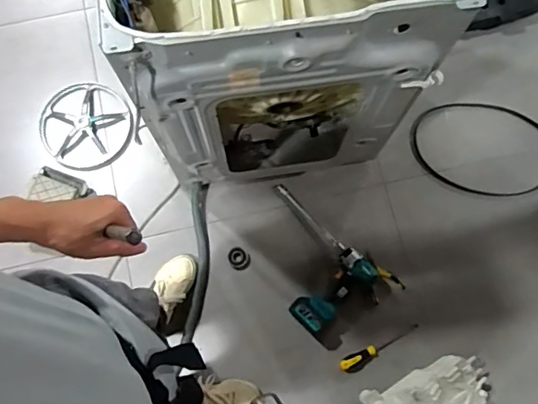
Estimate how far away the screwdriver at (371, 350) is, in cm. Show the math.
Edge pixels: (338, 364), (417, 327)
Real size across the line of sight: about 24.5 cm
Size in the image = sqrt((417 - 338)^2 + (364 - 327)^2) = 87 px
Focal length: about 500 px
Distance from the camera = focal length * real size / size in the image = 500 * 24.5 / 87 = 140.8 cm
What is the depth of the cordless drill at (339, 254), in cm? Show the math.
Edge pixels: (273, 186), (376, 278)
Real size across the line of sight: about 39.3 cm
Size in the image = sqrt((376 - 273)^2 + (278 - 186)^2) = 138 px
Distance from the camera = focal length * real size / size in the image = 500 * 39.3 / 138 = 142.4 cm
